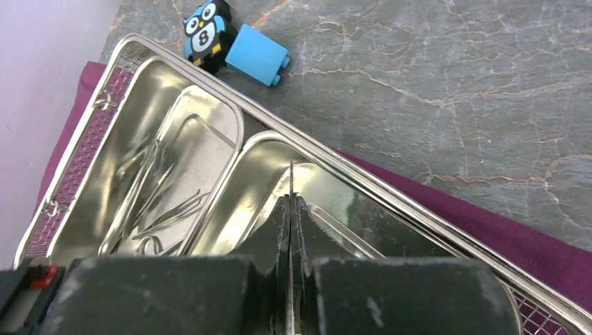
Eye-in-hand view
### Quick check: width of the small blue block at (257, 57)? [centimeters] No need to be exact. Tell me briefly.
The true width of the small blue block at (257, 57) is 4 cm.

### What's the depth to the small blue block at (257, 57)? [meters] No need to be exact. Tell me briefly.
From the viewpoint of this photo, the small blue block at (257, 57) is 0.23 m away.

